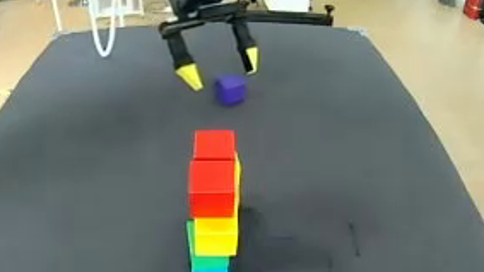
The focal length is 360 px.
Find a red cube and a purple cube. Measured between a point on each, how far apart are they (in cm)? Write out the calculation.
Red cube: at (212, 178), depth ≈ 24.2 cm
Purple cube: at (231, 84), depth ≈ 48.6 cm
Gap in the image plane ≈ 13.2 cm
Depth gap = 48.6 - 24.2 = 24.4 cm
Distance = sqrt(gap in the image plane^2 + depth gap^2) = sqrt(13.2^2 + 24.4^2) = 27.7 cm
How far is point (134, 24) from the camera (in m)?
2.632
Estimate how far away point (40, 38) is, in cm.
252.2
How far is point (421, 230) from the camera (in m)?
0.346
